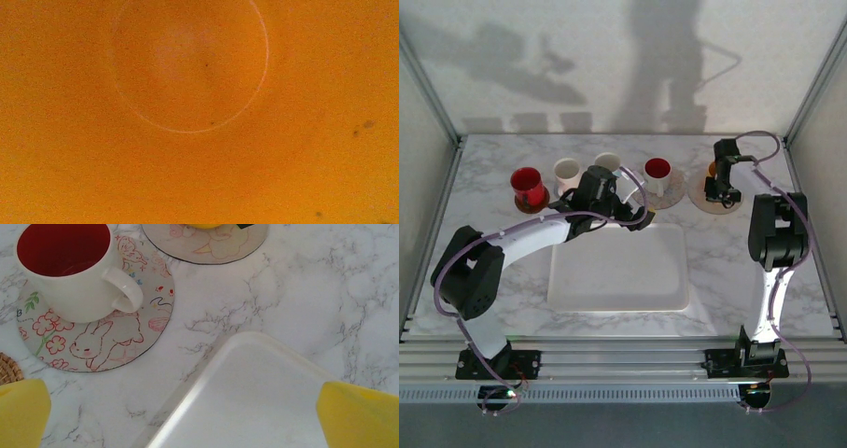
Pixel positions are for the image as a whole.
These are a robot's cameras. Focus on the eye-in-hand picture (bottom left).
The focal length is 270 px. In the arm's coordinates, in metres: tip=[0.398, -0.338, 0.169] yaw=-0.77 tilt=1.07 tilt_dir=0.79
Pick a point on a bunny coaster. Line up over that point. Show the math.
Bunny coaster: pixel (106, 337)
Spot straight below the gripper: (177, 442)
Gap right in the image ~ -0.075 m
Gap up in the image ~ 0.096 m
Image right, in the arm's axes = (cos(yaw), sin(yaw)) = (cos(-0.77), sin(-0.77)) = (0.718, -0.696)
Image up, in the arm's axes = (-sin(yaw), cos(yaw)) = (0.696, 0.718)
Move = gap right * image right + gap up * image up = -0.075 * (0.718, -0.696) + 0.096 * (0.696, 0.718) = (0.013, 0.121) m
Target = tip + move = (0.398, -0.338) + (0.013, 0.121) = (0.411, -0.217) m
Distance to move = sqrt(0.013**2 + 0.121**2) = 0.122 m
Lined up before moving (within 0.02 m)? 0.122 >= 0.02, so no
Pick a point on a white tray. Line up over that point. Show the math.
White tray: pixel (256, 415)
Spot straight below the gripper: (177, 442)
Gap right in the image ~ 0.070 m
Gap up in the image ~ 0.023 m
Image right, in the arm's axes = (cos(yaw), sin(yaw)) = (cos(-0.77), sin(-0.77)) = (0.718, -0.696)
Image up, in the arm's axes = (-sin(yaw), cos(yaw)) = (0.696, 0.718)
Move = gap right * image right + gap up * image up = 0.070 * (0.718, -0.696) + 0.023 * (0.696, 0.718) = (0.066, -0.032) m
Target = tip + move = (0.398, -0.338) + (0.066, -0.032) = (0.464, -0.370) m
Distance to move = sqrt(0.066**2 + (-0.032)**2) = 0.073 m
Lined up before moving (within 0.02 m)? 0.073 >= 0.02, so no
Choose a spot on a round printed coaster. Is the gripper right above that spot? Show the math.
Round printed coaster: pixel (205, 241)
Spot straight below the gripper: (177, 442)
Gap right in the image ~ 0.030 m
Gap up in the image ~ 0.234 m
Image right, in the arm's axes = (cos(yaw), sin(yaw)) = (cos(-0.77), sin(-0.77)) = (0.718, -0.696)
Image up, in the arm's axes = (-sin(yaw), cos(yaw)) = (0.696, 0.718)
Move = gap right * image right + gap up * image up = 0.030 * (0.718, -0.696) + 0.234 * (0.696, 0.718) = (0.184, 0.147) m
Target = tip + move = (0.398, -0.338) + (0.184, 0.147) = (0.582, -0.191) m
Distance to move = sqrt(0.184**2 + 0.147**2) = 0.236 m
Lined up (within 0.02 m)? 0.236 >= 0.02, so no
